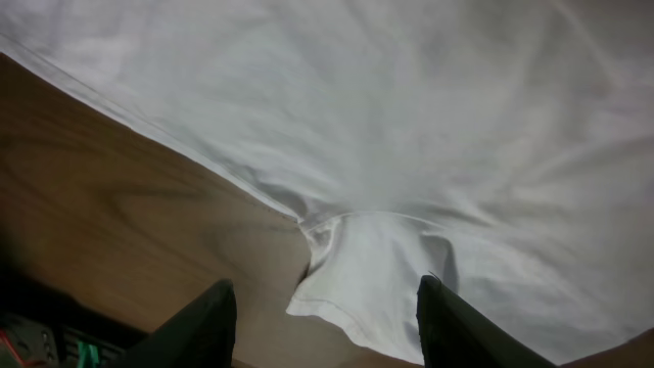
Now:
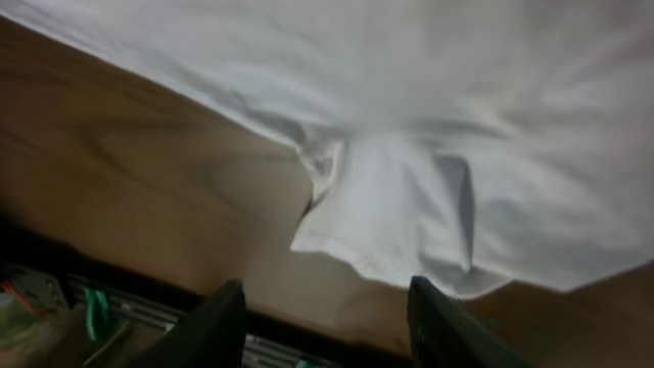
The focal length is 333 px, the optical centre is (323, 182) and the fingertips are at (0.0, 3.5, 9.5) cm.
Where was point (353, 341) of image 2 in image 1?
out of view
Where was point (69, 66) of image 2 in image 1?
[105, 137]
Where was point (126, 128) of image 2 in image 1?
[145, 193]
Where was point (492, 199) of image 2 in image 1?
[474, 277]
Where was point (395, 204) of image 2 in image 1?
[385, 277]
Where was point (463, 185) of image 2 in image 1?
[447, 263]
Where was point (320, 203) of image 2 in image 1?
[316, 271]
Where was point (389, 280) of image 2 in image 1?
[379, 348]
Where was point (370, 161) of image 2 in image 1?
[364, 236]
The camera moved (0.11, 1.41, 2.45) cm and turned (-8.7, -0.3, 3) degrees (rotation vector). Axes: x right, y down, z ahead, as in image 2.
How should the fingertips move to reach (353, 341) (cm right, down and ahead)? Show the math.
In image 1: out of view, so can't triangulate
Depth by eye: about 32.4 cm
Right of the camera = (x - centre x) * depth / focal length = (353 - 323) * 32.4 / 333 = 2.9 cm
Down from the camera = (y - centre y) * depth / focal length = (341 - 182) * 32.4 / 333 = 15.5 cm
From the fingertips = (right, down, depth) - fingertips = (2.9, 15.5, 32.4) - (0.0, 3.5, 9.5) = (2.9, 12.0, 22.9) cm
Between the fingers? no
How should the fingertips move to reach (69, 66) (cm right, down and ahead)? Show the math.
In image 1: (105, 137)
Lens distortion: small
Corrected for the turn = (105, 137) rotated by (8.7, 0.3, -3) degrees = (98, 96)
Shift in y = 96 - 66 = 30 px
Pixels from centre = 96 - 182 = -86 px
Depth = (focal length * move down - pixels from centre * move ahead) / shift = (333 * 1.41 - (-86) * 2.45) / 30 = (469.53 - (-210.7)) / 30 = 680.23 / 30 = 22.7 cm
Right of the camera: about -17.6 cm
Down from the camera: about -8.0 cm
From the fingertips = (right, down, depth) - fingertips = (-17.6, -8.0, 22.7) - (0.0, 3.5, 9.5) = (-17.6, -11.5, 13.2) cm
Between the fingers? no
